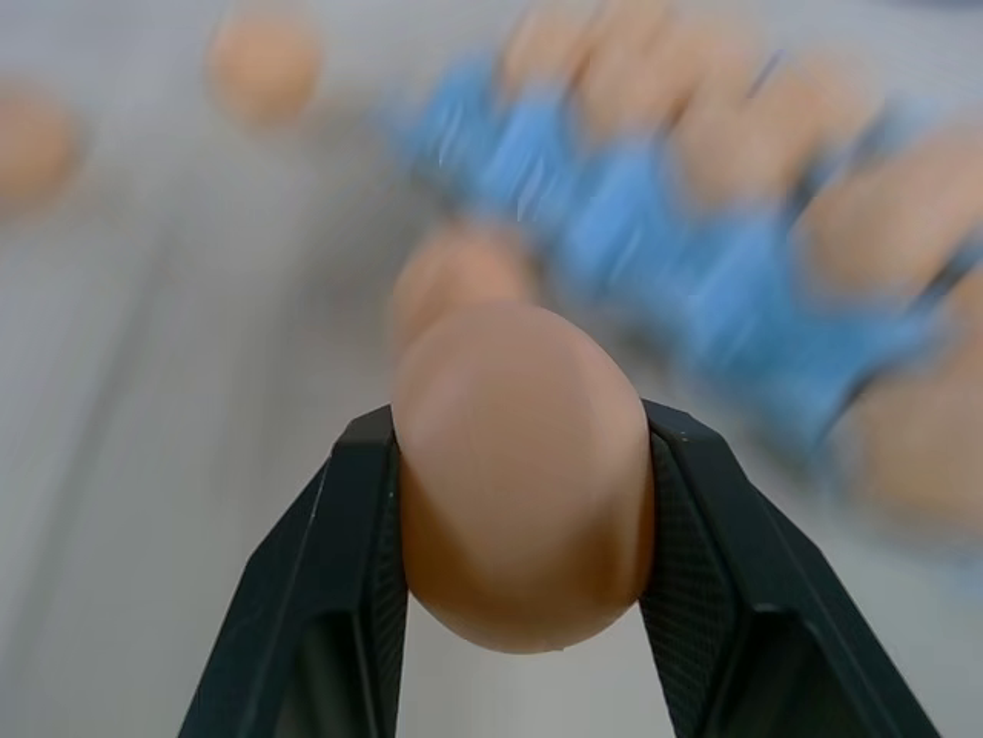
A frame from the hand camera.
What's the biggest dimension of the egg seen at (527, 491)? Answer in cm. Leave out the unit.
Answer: 4.5
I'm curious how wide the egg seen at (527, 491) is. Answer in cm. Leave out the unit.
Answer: 3.1
